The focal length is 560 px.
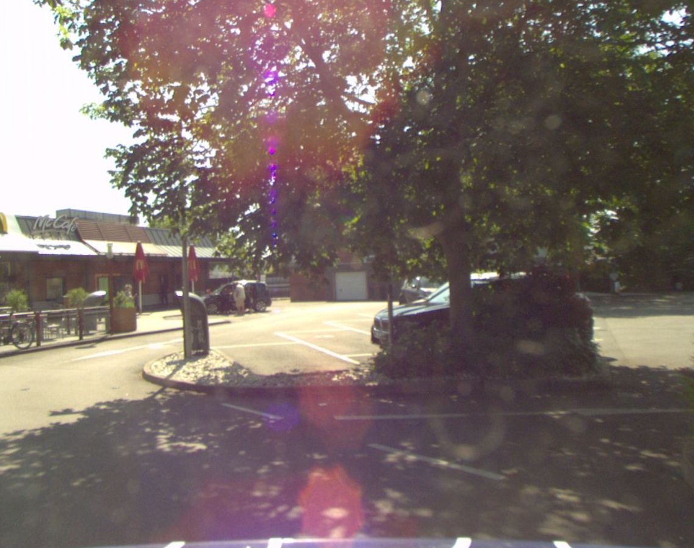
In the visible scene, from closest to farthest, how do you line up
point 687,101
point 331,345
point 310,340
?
point 687,101, point 331,345, point 310,340

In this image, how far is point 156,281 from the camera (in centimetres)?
3472

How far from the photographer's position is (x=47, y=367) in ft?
40.1

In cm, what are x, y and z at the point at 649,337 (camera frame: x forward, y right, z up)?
(1656, 813, -172)

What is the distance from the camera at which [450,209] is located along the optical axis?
861 centimetres

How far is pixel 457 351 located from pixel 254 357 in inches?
219

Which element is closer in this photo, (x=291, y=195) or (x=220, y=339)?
(x=291, y=195)

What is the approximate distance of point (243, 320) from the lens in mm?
24522

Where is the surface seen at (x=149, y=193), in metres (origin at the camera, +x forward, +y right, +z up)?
(9.19, -3.42, 1.38)

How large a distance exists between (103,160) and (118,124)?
3.94 feet

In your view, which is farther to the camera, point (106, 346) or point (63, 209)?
point (63, 209)

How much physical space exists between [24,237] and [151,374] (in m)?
18.9

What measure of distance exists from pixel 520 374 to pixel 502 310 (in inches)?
53.2

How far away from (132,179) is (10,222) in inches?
756

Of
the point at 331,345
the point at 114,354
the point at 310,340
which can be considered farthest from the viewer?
the point at 310,340

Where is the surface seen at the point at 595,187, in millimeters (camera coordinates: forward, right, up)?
(7340, 3019, 1079)

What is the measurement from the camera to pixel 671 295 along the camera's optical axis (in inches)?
1356

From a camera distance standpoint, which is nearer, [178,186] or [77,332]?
[178,186]

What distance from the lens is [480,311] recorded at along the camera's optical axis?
1037 centimetres

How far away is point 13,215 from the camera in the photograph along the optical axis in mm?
25121

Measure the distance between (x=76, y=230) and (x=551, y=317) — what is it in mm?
24980

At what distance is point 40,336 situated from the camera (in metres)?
16.1

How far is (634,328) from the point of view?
18.9 m
